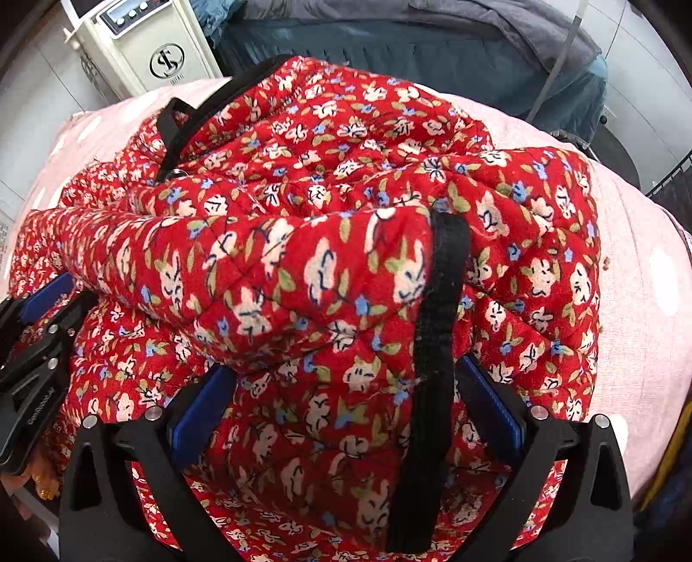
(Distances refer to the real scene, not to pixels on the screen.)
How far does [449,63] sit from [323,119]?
57.2 centimetres

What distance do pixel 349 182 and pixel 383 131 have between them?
3.1 centimetres

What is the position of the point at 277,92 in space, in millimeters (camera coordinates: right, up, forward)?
(-36, 100, 113)

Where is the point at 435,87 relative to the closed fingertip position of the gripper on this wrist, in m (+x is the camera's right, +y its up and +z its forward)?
(0.223, 0.519, 0.380)

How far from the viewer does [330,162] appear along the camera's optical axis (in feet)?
0.380

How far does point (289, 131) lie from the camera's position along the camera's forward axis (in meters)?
0.115

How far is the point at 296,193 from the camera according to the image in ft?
0.365

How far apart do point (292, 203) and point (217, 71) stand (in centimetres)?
111.8

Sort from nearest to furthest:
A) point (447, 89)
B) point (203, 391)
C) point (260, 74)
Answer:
point (203, 391)
point (260, 74)
point (447, 89)

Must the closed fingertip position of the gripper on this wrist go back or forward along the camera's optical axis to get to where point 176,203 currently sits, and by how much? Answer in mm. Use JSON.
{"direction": "back", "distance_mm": 34}

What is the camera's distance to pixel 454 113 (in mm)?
104

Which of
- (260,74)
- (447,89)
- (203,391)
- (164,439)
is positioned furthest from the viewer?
(447,89)

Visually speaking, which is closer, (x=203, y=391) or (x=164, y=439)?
(x=164, y=439)

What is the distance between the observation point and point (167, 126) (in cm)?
12.9

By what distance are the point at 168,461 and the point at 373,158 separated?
13.5 centimetres

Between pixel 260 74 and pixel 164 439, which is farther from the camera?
pixel 260 74

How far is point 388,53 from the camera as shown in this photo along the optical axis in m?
0.497

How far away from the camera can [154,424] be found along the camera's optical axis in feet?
0.184

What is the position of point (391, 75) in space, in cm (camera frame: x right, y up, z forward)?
(12.6, 56.1, 56.0)

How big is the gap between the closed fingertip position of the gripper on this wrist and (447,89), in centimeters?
66.7

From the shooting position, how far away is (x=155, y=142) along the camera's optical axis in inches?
5.08

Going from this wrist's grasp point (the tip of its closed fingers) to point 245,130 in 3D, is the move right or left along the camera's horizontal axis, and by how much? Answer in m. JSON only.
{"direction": "left", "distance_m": 0.054}

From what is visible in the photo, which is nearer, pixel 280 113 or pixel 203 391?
pixel 203 391

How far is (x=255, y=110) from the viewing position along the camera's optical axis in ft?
0.370

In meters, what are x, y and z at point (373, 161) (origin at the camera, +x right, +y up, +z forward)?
(0.013, 0.055, 0.112)

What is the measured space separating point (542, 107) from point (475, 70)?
17.2 centimetres

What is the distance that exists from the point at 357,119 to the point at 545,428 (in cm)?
14.1
